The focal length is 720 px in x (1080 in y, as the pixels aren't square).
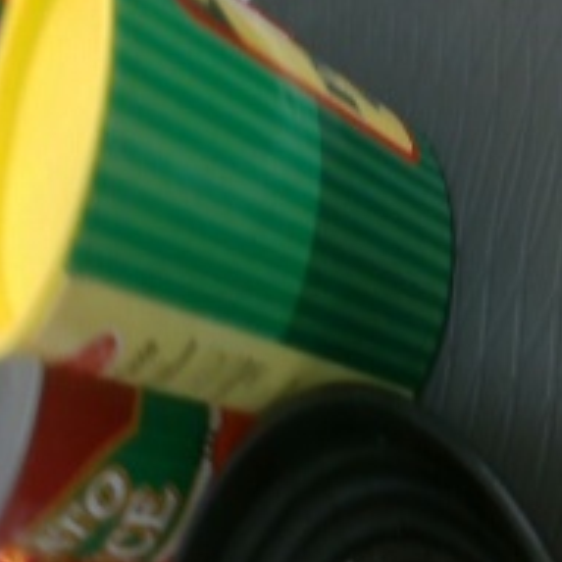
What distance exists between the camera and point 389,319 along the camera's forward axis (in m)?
0.174

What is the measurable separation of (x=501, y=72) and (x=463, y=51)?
13 millimetres

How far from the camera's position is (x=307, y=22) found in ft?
0.815

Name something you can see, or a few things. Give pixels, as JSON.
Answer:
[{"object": "yellow lid", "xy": [48, 139]}]

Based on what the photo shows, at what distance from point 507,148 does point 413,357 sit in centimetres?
4.3

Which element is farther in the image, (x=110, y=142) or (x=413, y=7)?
(x=413, y=7)

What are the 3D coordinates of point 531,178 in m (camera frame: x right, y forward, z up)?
(0.061, 0.178, 0.017)

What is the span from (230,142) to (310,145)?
2.1 cm

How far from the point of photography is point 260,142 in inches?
5.80

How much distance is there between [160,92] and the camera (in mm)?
132

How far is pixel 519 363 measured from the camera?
173 millimetres

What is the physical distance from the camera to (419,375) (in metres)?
0.186

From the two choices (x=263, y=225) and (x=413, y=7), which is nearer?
(x=263, y=225)

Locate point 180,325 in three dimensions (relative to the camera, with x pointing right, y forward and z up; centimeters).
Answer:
(-2.0, 14.4, -0.6)

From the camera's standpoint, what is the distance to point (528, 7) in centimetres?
18.5

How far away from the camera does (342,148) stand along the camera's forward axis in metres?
0.163
